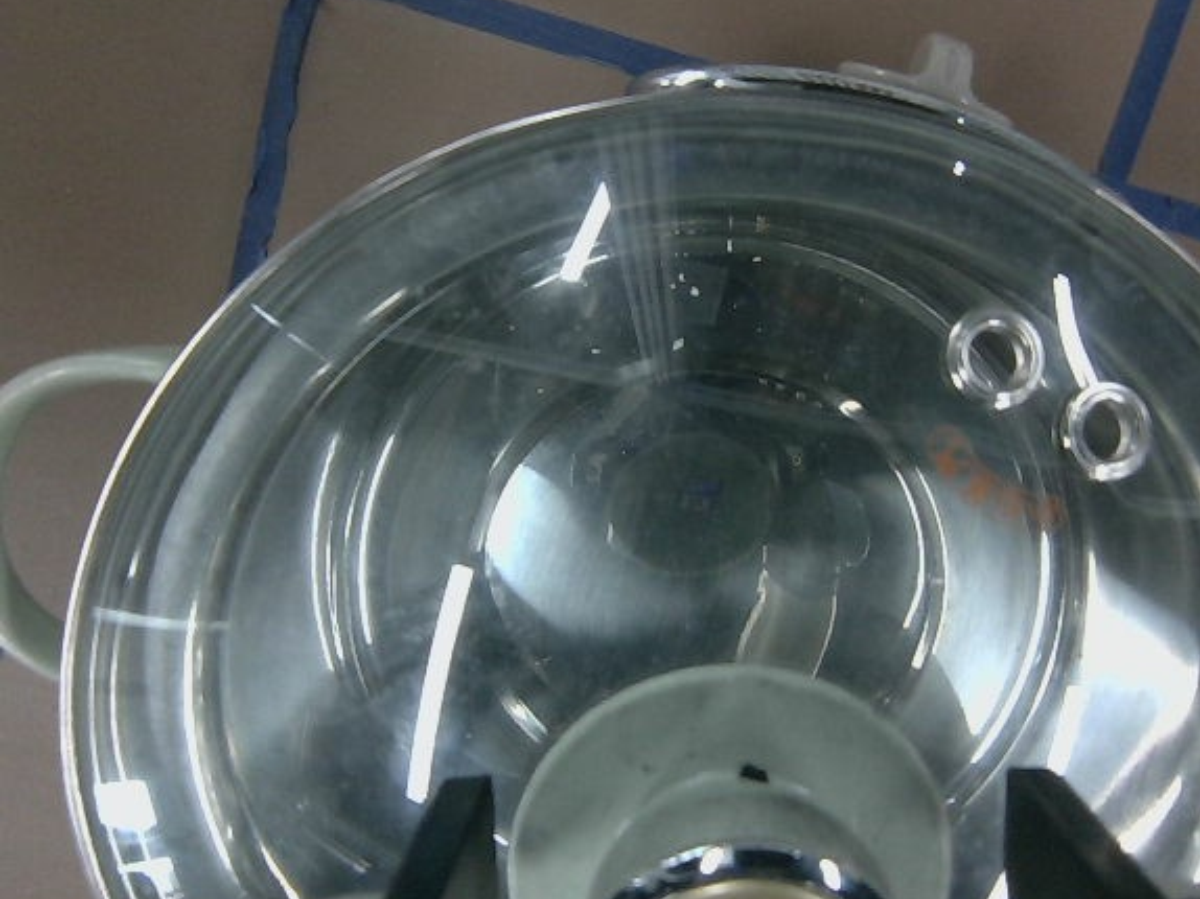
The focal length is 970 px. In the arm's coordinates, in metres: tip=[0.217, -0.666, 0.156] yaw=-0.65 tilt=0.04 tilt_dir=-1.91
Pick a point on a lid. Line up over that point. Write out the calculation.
Lid: pixel (912, 496)
Spot straight below the gripper: (744, 803)
Error right in the image ~ 0.056 m
Error up in the image ~ 0.027 m
Image right, in the arm's axes = (cos(yaw), sin(yaw)) = (cos(-0.65), sin(-0.65)) = (0.796, -0.605)
Image up, in the arm's axes = (-sin(yaw), cos(yaw)) = (0.605, 0.796)
Move = error right * image right + error up * image up = 0.056 * (0.796, -0.605) + 0.027 * (0.605, 0.796) = (0.061, -0.012) m
Goal = tip + move = (0.217, -0.666) + (0.061, -0.012) = (0.278, -0.678) m
Length of the move = sqrt(0.061**2 + (-0.012)**2) = 0.062 m
Lined up already (within 0.02 m)? 0.062 >= 0.02, so no
